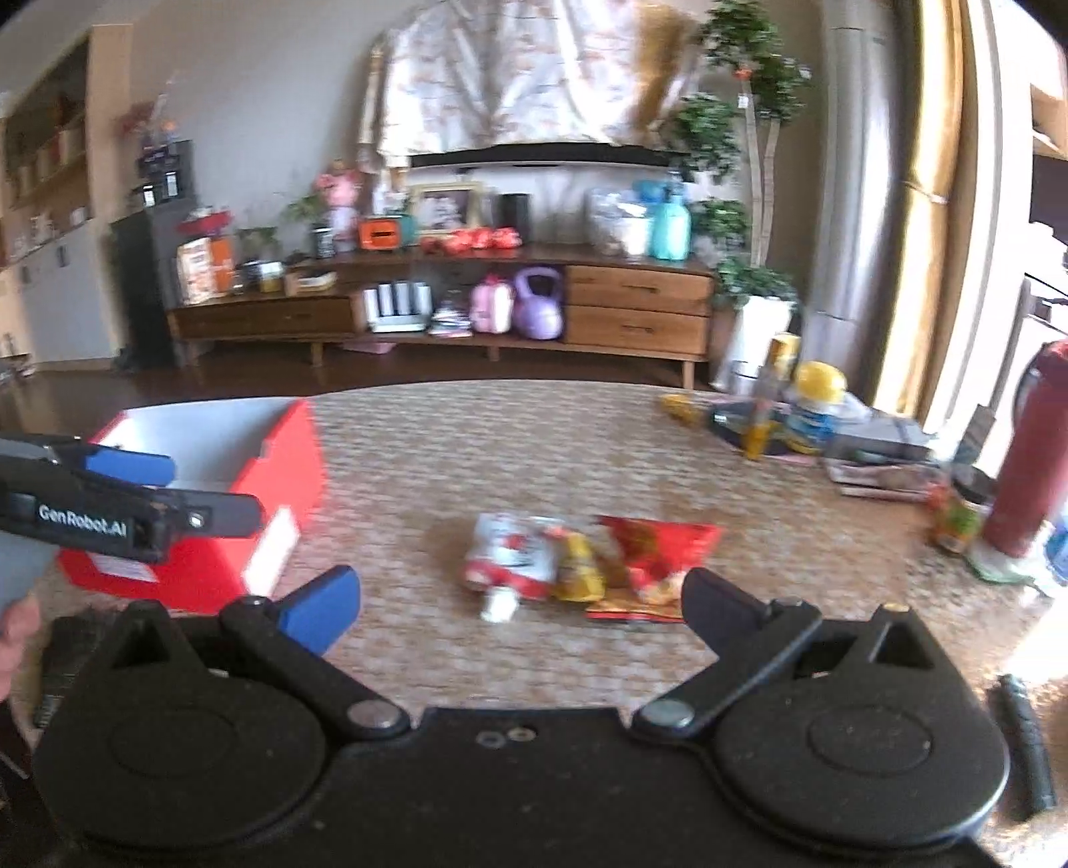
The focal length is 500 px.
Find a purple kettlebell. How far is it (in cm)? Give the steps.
Position in the image: (539, 318)
Endpoints: (516, 303), (561, 303)
Size in the image = 561 - 516 = 45 px
Real size: about 16.5 cm
Depth = focal length * real size / size in the image = 500 * 16.5 / 45 = 183.3 cm
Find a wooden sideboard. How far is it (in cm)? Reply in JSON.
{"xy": [647, 308], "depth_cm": 165.3}
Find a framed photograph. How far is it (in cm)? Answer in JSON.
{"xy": [442, 209], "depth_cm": 191.2}
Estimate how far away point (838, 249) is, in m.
1.34
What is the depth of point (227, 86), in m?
1.66
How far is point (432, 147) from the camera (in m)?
1.71
